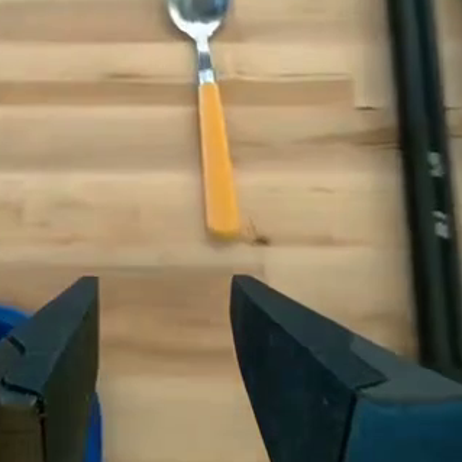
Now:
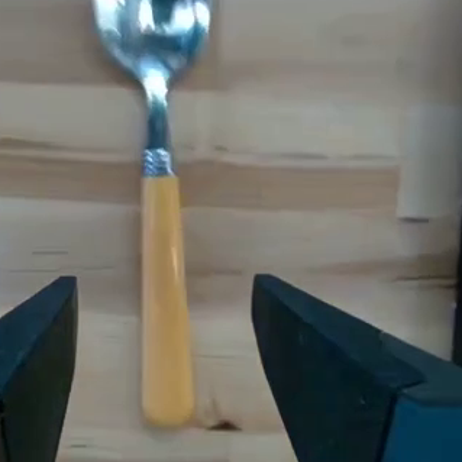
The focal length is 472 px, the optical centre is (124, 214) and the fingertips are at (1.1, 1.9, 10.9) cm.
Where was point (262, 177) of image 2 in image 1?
[269, 88]
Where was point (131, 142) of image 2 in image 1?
[190, 72]
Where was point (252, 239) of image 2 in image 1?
[267, 124]
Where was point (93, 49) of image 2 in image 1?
[166, 22]
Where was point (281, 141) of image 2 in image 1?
[278, 67]
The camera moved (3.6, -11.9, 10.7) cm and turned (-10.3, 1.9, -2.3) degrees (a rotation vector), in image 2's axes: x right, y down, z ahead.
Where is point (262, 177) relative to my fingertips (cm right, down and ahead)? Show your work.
In image 1: (269, 88)
Lens distortion: small
With the camera's turn undone = (269, 88) rotated by (10.3, -1.9, 2.3) degrees = (268, -1)
Parallax in y = -1 − 177 = -178 px
Pixels from centre = -1 − 214 = -215 px
Depth = (focal length × move down − pixels from centre × move ahead) / parallax = (472 × (-11.9) − (-215) × 10.7) / (-178) = (-5616.8 − (-2300.5)) / (-178) = -3316.3 / (-178) = 18.6 cm
Right of the camera = (x − centre x) × depth / focal length = (262 − 124) × 18.6 / 472 = 5.4 cm
Down from the camera = (y − centre y) × depth / focal length = (177 − 214) × 18.6 / 472 = -1.5 cm
Offset = (right, down, depth) − fingertips = (5.4, -1.5, 18.6) − (1.1, 1.9, 10.9) = (4.3, -3.4, 7.7) cm
Is that point where the fingertips would close? no
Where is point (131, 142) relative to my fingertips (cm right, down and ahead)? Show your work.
In image 1: (190, 72)
Lens distortion: small
With the camera's turn undone = (190, 72) rotated by (10.3, -1.9, 2.3) degrees = (186, -23)
Parallax in y = -23 − 142 = -165 px
Pixels from centre = -23 − 214 = -237 px
Depth = (focal length × move down − pixels from centre × move ahead) / parallax = (472 × (-11.9) − (-237) × 10.7) / (-165) = (-5616.8 − (-2535.9)) / (-165) = -3080.9 / (-165) = 18.7 cm
Right of the camera = (x − centre x) × depth / focal length = (131 − 124) × 18.7 / 472 = 0.3 cm
Down from the camera = (y − centre y) × depth / focal length = (142 − 214) × 18.7 / 472 = -2.9 cm
Offset = (right, down, depth) − fingertips = (0.3, -2.9, 18.7) − (1.1, 1.9, 10.9) = (-0.8, -4.8, 7.8) cm
Is that point where the fingertips would close? no
